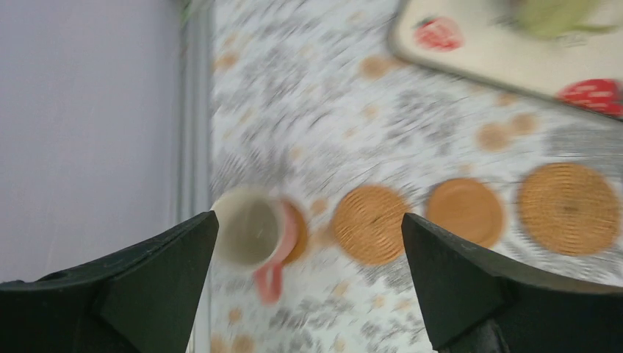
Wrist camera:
How far apart are the fingertips and the pink cup? No need to be exact.
Answer:
~23 centimetres
The distance from the gripper fingertips to the tan coaster at (569, 215) is what? No need to be exact.
Answer:
~36 centimetres
What lateral correction lines the TCP up with the strawberry tray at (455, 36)? No need to be exact.
Answer:
right by 20 centimetres
How far forward of the tool tip is the strawberry tray, along the tool axis? No need to be exact.
Answer:
~35 centimetres
